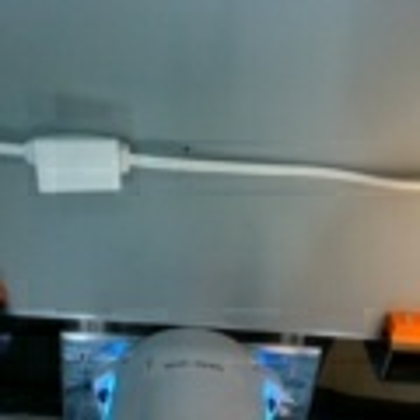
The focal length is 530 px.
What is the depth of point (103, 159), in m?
0.293
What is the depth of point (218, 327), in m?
0.376
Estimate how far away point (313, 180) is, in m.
0.326
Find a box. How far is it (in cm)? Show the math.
Pixel: (78, 162)
Edges: (29, 164), (127, 164)
Size in pixels = 127 - 29 = 98 px
Physical size: about 5.2 cm
Distance from the camera = focal length * physical size / size in pixels = 530 * 5.2 / 98 = 28.1 cm
